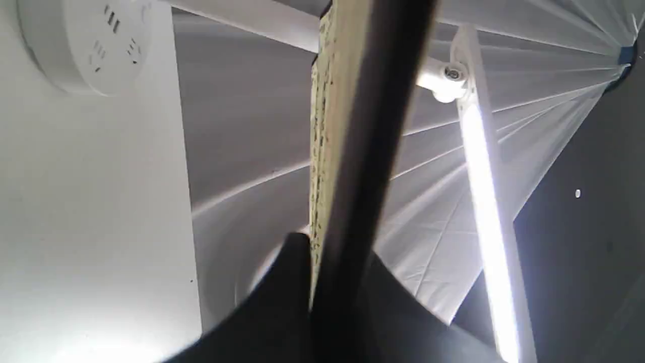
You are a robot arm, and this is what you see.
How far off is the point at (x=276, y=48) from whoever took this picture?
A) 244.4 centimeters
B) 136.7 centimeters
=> B) 136.7 centimeters
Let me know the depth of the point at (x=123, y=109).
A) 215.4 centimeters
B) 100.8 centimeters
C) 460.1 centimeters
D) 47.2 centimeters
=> D) 47.2 centimeters
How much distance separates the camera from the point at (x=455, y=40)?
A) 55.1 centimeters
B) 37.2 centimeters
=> B) 37.2 centimeters
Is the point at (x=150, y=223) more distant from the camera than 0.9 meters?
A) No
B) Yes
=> A) No
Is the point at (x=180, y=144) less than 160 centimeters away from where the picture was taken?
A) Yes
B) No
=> A) Yes
